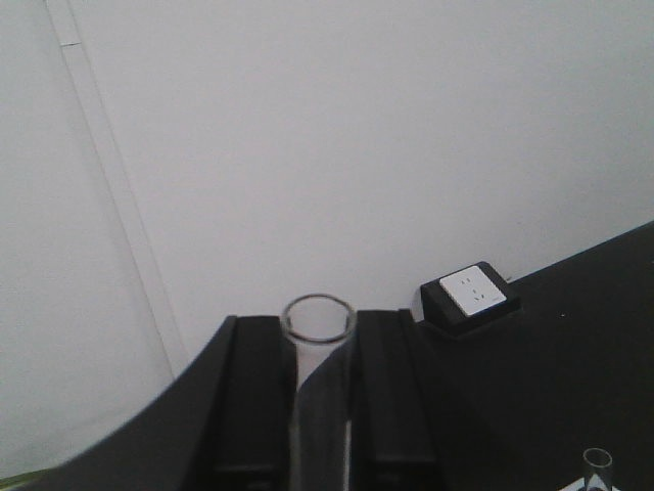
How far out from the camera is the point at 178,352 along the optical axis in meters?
0.763

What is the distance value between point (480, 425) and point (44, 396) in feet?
2.515

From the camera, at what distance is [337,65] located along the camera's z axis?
0.781 metres

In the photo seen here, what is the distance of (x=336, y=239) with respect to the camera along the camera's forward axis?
0.836 metres

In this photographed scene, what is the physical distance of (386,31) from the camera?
31.64 inches

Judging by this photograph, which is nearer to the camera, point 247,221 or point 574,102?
point 247,221

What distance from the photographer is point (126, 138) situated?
0.680 meters

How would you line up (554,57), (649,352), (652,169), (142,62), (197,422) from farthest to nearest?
(652,169), (554,57), (649,352), (142,62), (197,422)

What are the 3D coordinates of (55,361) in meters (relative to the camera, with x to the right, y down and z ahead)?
(-0.356, 0.191, 0.699)

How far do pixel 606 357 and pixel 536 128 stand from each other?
436 mm

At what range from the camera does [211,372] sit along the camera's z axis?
0.302ft

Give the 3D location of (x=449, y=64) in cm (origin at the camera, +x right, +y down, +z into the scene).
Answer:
(22.7, -26.7, 86.0)

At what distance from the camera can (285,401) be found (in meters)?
0.093

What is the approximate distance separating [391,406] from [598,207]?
113.5 centimetres

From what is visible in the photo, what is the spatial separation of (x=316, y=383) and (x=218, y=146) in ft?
2.160

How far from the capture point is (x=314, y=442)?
107 mm

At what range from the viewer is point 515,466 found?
0.072 metres

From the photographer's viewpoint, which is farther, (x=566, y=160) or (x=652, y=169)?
(x=652, y=169)

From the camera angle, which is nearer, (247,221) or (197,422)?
(197,422)

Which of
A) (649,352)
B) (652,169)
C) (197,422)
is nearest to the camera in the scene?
(197,422)

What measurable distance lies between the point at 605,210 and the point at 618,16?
384 millimetres

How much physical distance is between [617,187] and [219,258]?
0.853 m

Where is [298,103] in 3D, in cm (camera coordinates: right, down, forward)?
(-2.5, -18.0, 76.7)
